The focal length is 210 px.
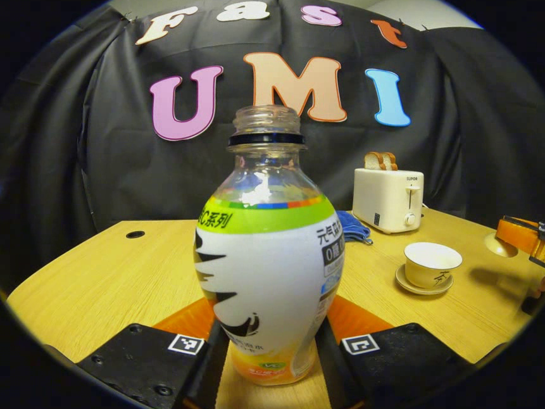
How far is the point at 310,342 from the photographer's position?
3.60 inches

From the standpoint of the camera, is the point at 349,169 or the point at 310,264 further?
the point at 349,169

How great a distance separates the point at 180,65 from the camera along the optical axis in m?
0.51

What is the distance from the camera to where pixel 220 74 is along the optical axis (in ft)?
1.77

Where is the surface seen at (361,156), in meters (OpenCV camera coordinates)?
(0.328, -0.204, 0.681)

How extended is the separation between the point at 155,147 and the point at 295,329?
71.1 cm

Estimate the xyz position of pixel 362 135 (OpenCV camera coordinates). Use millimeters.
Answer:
(335, -295, 665)

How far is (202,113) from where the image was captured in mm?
571

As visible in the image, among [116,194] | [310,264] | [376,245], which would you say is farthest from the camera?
[116,194]

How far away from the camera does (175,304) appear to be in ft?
0.70

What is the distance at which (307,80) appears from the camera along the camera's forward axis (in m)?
0.58

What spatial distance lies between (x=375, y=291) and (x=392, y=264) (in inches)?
3.88

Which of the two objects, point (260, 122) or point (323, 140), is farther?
point (323, 140)

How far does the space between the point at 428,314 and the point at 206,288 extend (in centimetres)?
23.7

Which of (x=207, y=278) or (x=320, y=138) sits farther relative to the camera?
(x=320, y=138)

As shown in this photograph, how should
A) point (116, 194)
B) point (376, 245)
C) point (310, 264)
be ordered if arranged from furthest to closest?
point (116, 194) > point (376, 245) > point (310, 264)

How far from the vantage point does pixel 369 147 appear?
0.68 m

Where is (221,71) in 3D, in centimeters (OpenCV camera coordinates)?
(-17.5, -51.0, 53.4)

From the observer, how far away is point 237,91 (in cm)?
56.3

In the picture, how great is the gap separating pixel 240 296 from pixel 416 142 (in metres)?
0.90

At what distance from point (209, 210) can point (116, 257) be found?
406 mm

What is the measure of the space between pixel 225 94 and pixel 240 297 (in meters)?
0.68

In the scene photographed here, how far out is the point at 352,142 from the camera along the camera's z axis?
2.209 ft
